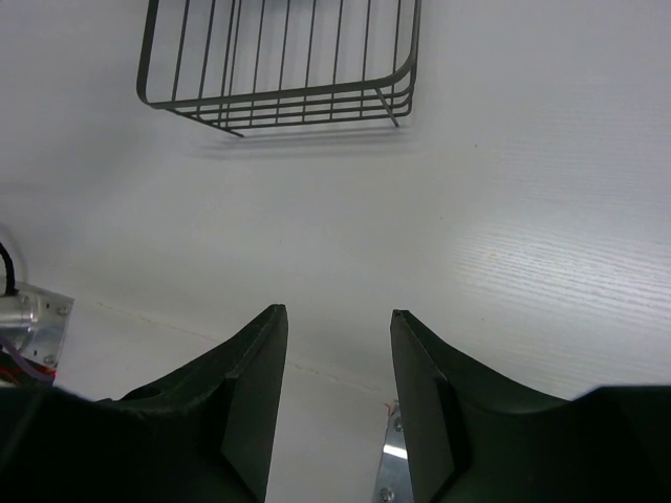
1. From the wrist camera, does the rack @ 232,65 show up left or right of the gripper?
left
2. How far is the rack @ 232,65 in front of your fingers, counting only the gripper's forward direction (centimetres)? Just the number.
39
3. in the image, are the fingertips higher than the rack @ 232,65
no
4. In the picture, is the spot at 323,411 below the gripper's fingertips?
yes
